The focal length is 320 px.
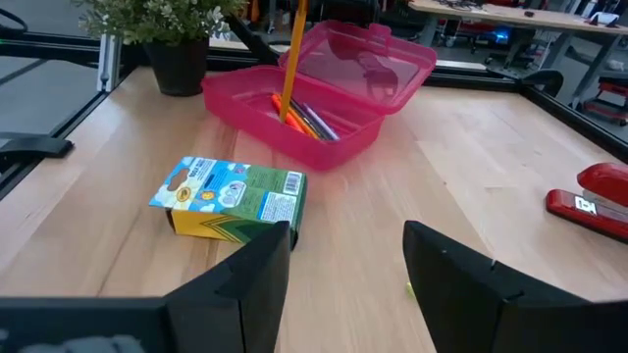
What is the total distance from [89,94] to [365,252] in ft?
1.42

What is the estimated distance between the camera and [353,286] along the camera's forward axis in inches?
9.30

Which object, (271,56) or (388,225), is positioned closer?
(388,225)

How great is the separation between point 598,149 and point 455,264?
0.56m

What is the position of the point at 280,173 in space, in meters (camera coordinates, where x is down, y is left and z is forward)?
(-0.004, 0.031, 0.292)

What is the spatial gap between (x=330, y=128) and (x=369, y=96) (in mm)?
74

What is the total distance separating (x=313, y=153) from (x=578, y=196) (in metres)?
0.29

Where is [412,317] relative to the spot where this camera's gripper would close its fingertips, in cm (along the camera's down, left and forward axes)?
(8.0, -5.8, 11.3)

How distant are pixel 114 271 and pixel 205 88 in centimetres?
24.8

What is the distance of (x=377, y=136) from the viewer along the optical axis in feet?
1.40

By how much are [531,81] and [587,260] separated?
0.47m

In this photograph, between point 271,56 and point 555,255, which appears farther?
point 271,56

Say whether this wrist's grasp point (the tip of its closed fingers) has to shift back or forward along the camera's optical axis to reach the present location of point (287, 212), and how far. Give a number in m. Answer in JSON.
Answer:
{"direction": "forward", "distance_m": 0.145}

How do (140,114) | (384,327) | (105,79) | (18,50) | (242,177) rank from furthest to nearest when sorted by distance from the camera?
(18,50)
(105,79)
(140,114)
(242,177)
(384,327)

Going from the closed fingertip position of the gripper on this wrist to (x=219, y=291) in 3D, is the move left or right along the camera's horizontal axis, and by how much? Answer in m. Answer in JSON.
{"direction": "left", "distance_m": 0.029}

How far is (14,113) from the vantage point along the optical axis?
1.83 m

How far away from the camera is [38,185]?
28.3 centimetres

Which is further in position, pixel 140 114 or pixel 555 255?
pixel 140 114

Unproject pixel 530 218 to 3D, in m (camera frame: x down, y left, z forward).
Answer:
(0.042, -0.222, 0.325)

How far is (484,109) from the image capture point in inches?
21.61

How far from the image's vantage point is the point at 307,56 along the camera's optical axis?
476 mm

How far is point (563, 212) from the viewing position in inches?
12.85

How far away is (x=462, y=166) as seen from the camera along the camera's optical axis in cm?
39.1

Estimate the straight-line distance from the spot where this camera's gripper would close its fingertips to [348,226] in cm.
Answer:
18.1

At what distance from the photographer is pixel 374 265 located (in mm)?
255

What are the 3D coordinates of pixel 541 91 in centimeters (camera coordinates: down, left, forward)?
(-16.2, -43.0, 59.7)

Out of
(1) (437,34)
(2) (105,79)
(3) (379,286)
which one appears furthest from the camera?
(1) (437,34)
